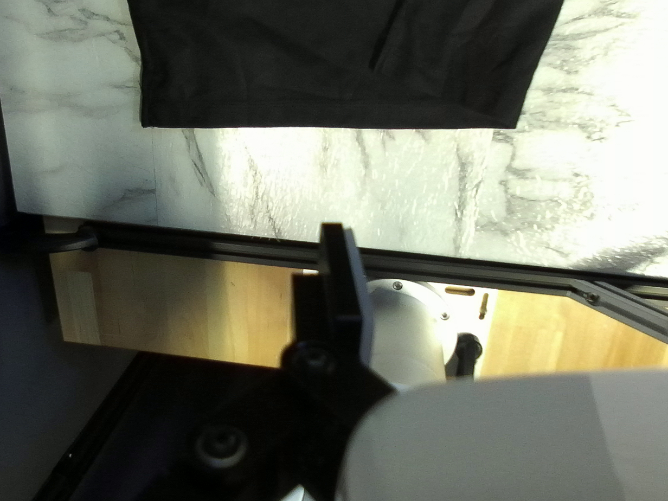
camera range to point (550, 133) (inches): 20.2
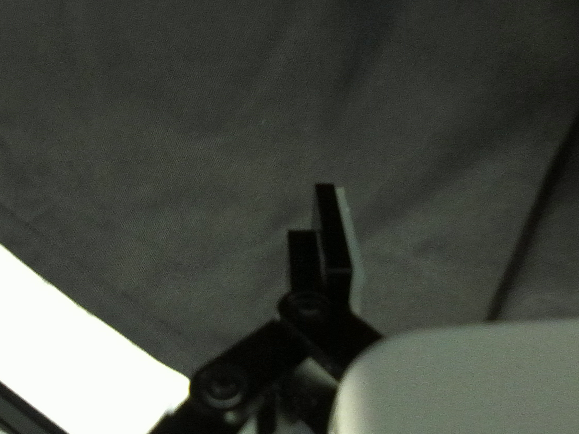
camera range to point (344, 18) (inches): 6.5
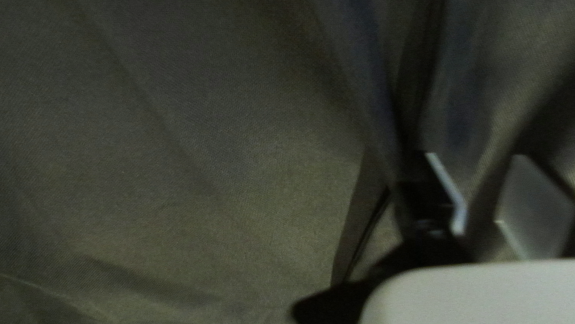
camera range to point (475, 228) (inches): 7.6
